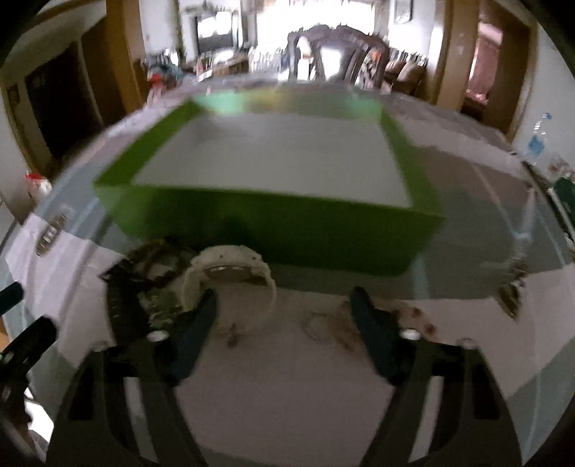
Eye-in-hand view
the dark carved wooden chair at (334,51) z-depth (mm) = 699
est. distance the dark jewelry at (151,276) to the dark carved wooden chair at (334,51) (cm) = 104.0
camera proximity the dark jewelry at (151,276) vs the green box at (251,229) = green box
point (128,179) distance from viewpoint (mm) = 188
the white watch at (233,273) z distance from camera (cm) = 16.6
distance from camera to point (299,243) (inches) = 6.0
